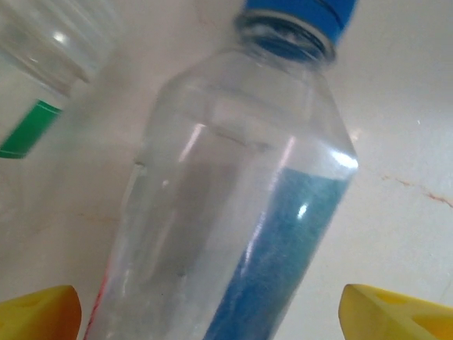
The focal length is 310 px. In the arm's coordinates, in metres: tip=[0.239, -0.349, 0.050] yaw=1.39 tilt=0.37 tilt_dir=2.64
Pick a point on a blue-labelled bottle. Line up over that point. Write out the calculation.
Blue-labelled bottle: at (246, 167)
Spot straight below the gripper: (199, 266)
Error right in the picture ≈ 0.018 m
Error up in the picture ≈ 0.040 m
Picture right, in the arm's axes = (cos(yaw), sin(yaw)) = (cos(1.39), sin(1.39)) = (0.180, 0.984)
Picture up, in the arm's axes = (-sin(yaw), cos(yaw)) = (-0.984, 0.180)
Move = error right * picture right + error up * picture up = 0.018 * (0.180, 0.984) + 0.040 * (-0.984, 0.180) = (-0.036, 0.025) m
Target = tip + move = (0.239, -0.349) + (-0.036, 0.025) = (0.203, -0.324) m
Length of the move = sqrt((-0.036)^2 + 0.025^2) = 0.044 m
Lined up before moving (within 0.02 m)? 0.044 >= 0.02, so no
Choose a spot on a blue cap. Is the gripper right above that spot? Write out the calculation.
Blue cap: at (329, 16)
Spot straight below the gripper: (199, 266)
Error right in the picture ≈ 0.044 m
Error up in the picture ≈ 0.090 m
Picture right, in the arm's axes = (cos(yaw), sin(yaw)) = (cos(1.39), sin(1.39)) = (0.180, 0.984)
Picture up, in the arm's axes = (-sin(yaw), cos(yaw)) = (-0.984, 0.180)
Move = error right * picture right + error up * picture up = 0.044 * (0.180, 0.984) + 0.090 * (-0.984, 0.180) = (-0.081, 0.059) m
Target = tip + move = (0.239, -0.349) + (-0.081, 0.059) = (0.158, -0.290) m
Length of the move = sqrt((-0.081)^2 + 0.059^2) = 0.100 m
Lined up (within 0.02 m)? 0.100 >= 0.02, so no
